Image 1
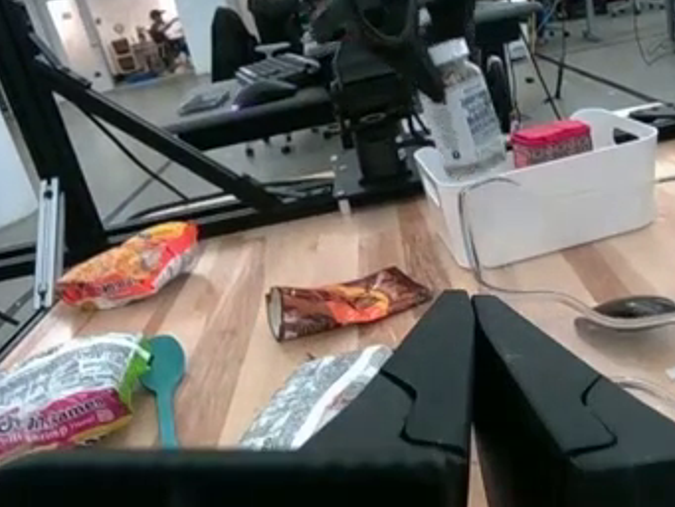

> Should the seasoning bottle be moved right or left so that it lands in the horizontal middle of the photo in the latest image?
left
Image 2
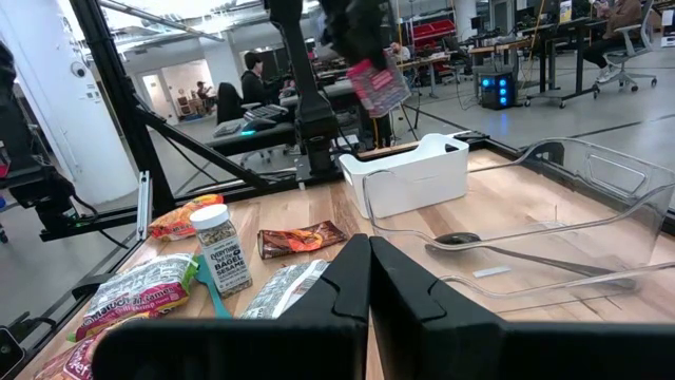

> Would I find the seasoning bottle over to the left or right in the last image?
left
